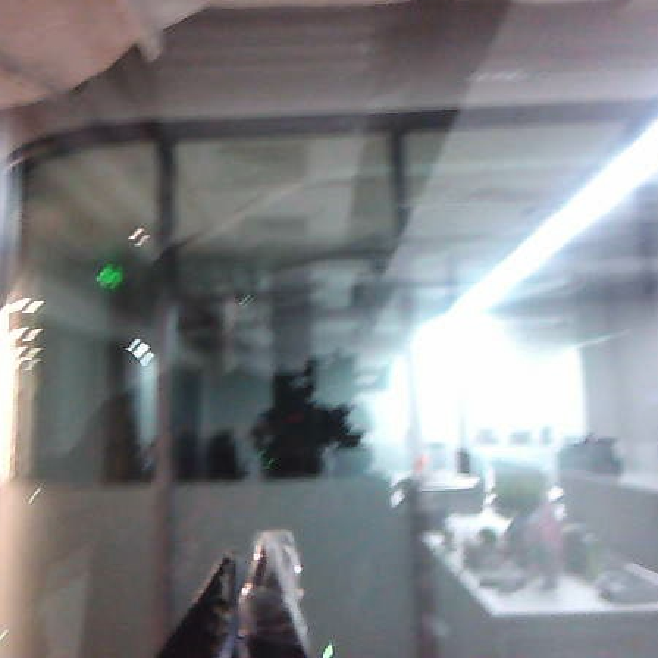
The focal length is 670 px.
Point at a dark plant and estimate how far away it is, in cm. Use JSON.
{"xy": [300, 426], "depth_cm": 264.9}
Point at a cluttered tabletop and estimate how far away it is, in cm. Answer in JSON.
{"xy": [539, 570], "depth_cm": 242.2}
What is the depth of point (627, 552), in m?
2.399
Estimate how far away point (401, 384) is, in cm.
263.4
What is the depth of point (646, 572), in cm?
237.5
